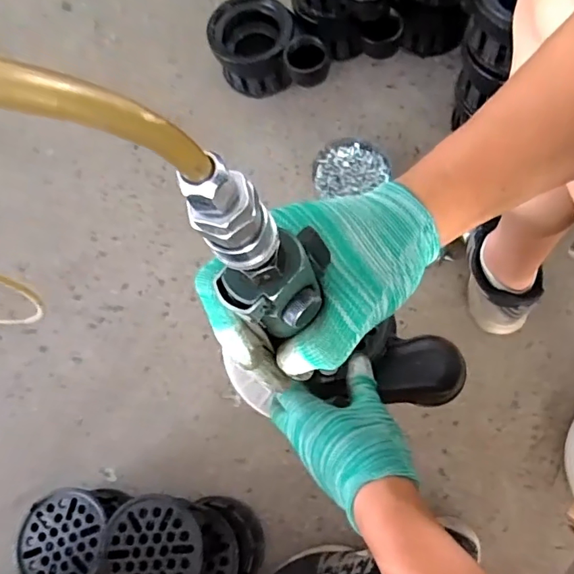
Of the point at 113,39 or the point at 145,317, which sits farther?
the point at 113,39

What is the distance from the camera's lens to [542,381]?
0.694 meters

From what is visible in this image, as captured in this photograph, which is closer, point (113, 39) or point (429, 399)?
point (429, 399)

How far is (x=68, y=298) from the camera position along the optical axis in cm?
85.6

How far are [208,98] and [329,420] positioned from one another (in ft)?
2.477

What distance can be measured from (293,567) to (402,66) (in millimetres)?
850

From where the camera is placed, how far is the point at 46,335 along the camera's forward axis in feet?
2.765

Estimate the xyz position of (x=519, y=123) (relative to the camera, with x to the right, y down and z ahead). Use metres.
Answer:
(0.125, -0.087, 0.255)

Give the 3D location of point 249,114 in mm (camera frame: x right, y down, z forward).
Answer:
(-61, -308, 933)

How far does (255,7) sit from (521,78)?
2.436 ft

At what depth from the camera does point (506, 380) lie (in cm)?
70.7

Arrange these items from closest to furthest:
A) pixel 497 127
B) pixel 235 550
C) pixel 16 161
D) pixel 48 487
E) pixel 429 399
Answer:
pixel 497 127 → pixel 429 399 → pixel 235 550 → pixel 48 487 → pixel 16 161

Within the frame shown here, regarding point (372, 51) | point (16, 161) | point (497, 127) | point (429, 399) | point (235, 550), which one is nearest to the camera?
point (497, 127)

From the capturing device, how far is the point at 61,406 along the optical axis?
797 millimetres

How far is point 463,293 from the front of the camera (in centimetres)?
76.2

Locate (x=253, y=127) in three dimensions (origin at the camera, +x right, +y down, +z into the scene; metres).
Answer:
(-0.052, -0.282, 0.919)

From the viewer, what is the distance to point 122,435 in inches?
30.24

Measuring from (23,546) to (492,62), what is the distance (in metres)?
0.908

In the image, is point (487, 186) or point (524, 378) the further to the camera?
point (524, 378)

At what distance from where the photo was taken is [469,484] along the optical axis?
0.663 meters

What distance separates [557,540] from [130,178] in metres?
0.888

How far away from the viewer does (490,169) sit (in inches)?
10.39

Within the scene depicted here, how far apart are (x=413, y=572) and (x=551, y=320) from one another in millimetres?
579
